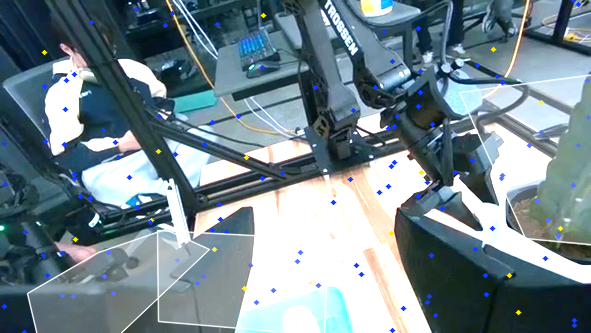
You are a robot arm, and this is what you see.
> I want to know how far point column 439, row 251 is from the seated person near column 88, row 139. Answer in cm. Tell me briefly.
Estimated: 169.5 cm.
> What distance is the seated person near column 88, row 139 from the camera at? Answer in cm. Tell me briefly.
Maybe 140.3 cm.
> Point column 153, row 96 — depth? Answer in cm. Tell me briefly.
160.5 cm from the camera.
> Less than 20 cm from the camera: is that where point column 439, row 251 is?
Yes
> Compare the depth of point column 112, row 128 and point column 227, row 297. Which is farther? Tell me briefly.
point column 112, row 128
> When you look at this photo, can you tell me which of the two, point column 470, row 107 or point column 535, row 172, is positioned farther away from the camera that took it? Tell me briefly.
Point column 535, row 172, I'd say.
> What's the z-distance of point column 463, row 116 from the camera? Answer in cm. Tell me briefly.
Maybe 35.4 cm.
